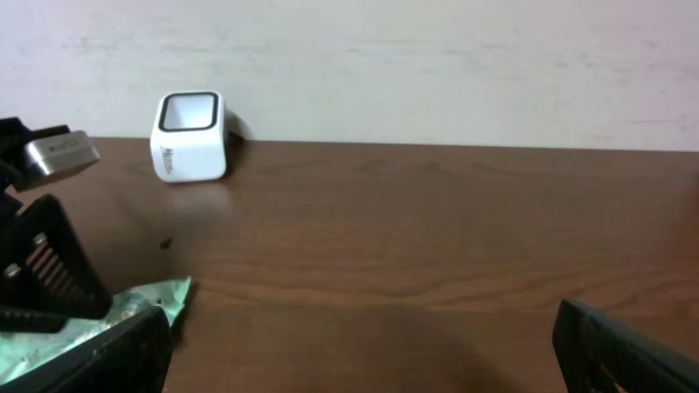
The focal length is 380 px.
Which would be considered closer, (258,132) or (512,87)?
(512,87)

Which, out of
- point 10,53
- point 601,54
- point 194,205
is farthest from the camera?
point 10,53

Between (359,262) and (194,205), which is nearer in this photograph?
(359,262)

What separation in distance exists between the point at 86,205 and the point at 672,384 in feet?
1.713

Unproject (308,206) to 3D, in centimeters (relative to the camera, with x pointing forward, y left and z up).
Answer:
(44.4, 4.7, -1.2)

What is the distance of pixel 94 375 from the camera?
0.069 metres

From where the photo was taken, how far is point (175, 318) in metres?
0.301

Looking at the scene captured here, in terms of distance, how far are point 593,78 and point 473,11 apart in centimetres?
20.0

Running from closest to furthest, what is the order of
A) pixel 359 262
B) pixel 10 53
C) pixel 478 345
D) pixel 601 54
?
1. pixel 478 345
2. pixel 359 262
3. pixel 601 54
4. pixel 10 53

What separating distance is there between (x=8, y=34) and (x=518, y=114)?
2.409 ft

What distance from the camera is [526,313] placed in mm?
307

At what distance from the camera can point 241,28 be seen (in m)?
0.518

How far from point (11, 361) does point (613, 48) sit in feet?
2.314

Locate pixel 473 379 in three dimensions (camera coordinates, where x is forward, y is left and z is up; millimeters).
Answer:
(257, -85, -125)

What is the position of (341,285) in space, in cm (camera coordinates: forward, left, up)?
(33.4, 0.6, -7.8)

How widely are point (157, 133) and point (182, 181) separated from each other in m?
0.065

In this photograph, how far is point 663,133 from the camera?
1.845 feet

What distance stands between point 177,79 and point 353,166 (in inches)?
11.37

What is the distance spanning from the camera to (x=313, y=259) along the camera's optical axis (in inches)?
14.31

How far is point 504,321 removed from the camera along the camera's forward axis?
0.300 meters

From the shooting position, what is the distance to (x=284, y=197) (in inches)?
18.08

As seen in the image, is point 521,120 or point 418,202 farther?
point 521,120

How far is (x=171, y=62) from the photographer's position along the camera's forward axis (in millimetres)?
547
